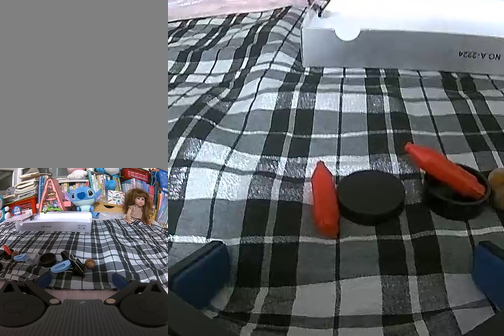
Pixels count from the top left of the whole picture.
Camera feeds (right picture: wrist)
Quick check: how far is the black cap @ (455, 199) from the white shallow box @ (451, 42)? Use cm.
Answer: ~15.6 cm
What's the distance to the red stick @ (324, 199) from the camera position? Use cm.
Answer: ~17.1 cm
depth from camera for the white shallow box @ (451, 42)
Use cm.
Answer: ~27.6 cm
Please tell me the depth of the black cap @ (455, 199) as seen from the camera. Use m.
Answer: ~0.175 m
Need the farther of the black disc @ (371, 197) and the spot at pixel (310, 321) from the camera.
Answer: the black disc @ (371, 197)
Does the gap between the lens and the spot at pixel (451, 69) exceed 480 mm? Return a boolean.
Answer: false
